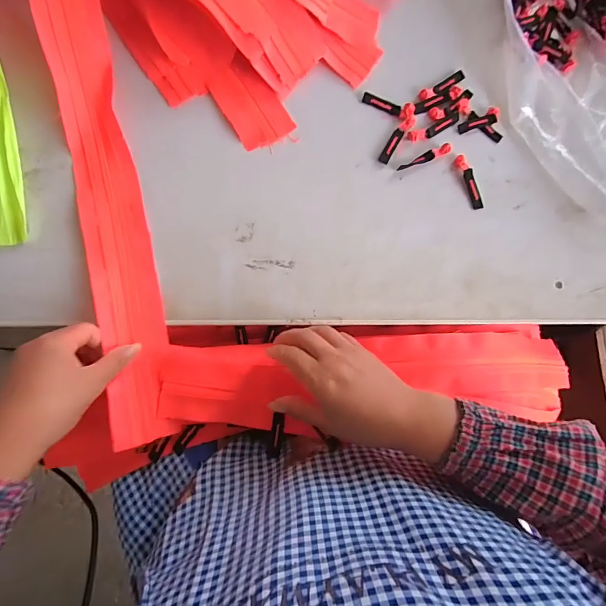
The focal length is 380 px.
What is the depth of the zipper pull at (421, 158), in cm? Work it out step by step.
Opposite edges: (397, 170), (451, 146)
Actual span ≈ 6.7 cm
Span in pixels = √((451 - 397)² + (170 - 146)²) = 59 px
Depth = focal length × actual span / span in pixels = 380 × 6.7 / 59 = 43.2 cm
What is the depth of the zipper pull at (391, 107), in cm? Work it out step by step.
Opposite edges: (361, 100), (415, 113)
Actual span ≈ 6.3 cm
Span in pixels = √((415 - 361)² + (113 - 100)²) = 56 px
Depth = focal length × actual span / span in pixels = 380 × 6.3 / 56 = 42.8 cm
